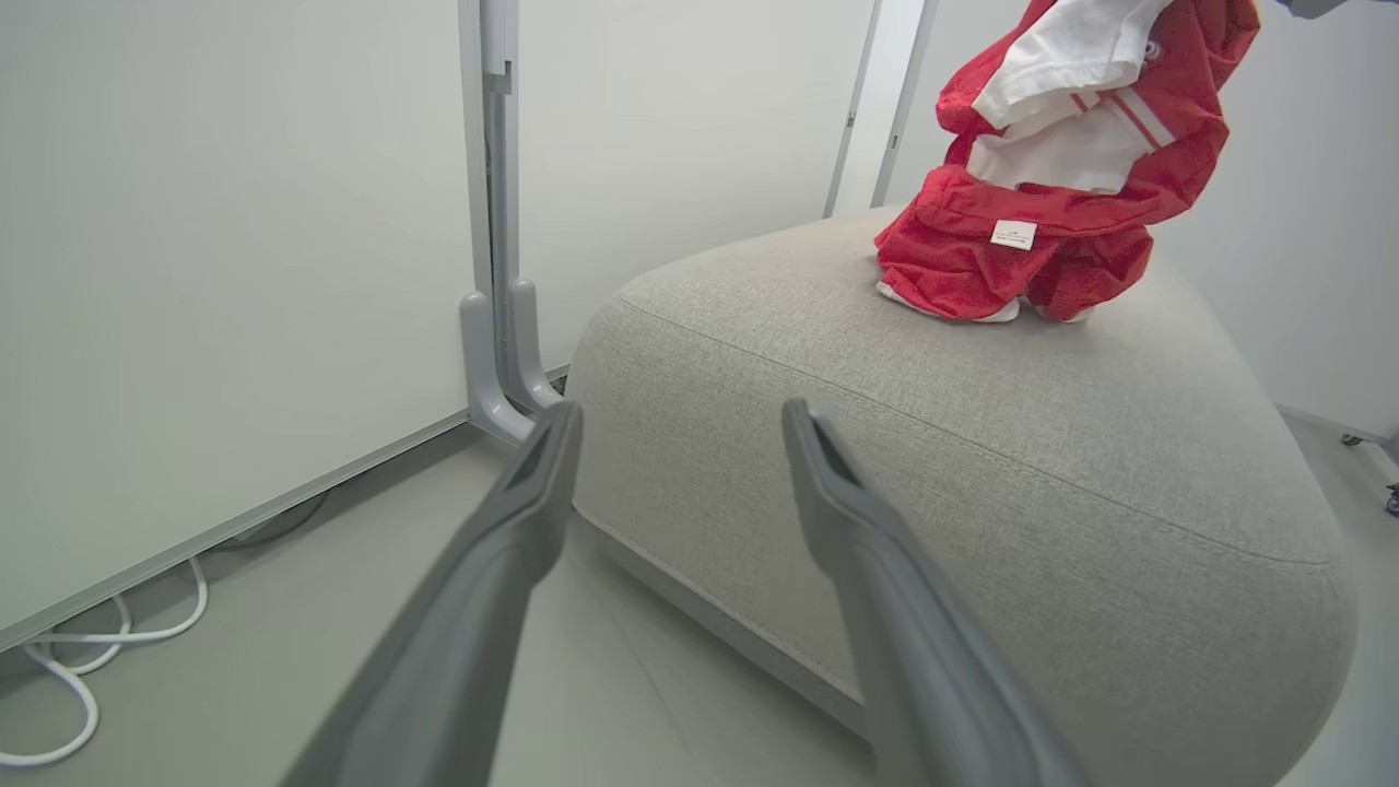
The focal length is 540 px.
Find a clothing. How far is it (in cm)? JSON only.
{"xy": [1015, 261], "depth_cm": 38.7}
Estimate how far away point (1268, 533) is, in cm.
26.6
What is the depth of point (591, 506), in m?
0.516
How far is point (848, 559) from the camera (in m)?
0.069
